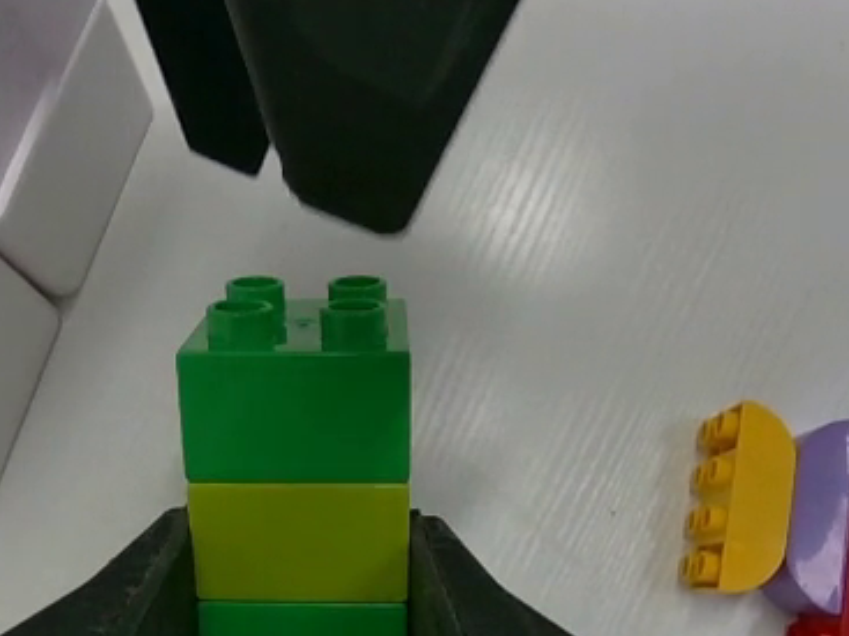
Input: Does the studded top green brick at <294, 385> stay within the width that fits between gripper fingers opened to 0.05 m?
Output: Yes
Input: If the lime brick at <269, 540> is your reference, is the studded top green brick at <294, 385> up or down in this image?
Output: up
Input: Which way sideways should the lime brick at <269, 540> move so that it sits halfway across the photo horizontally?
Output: right
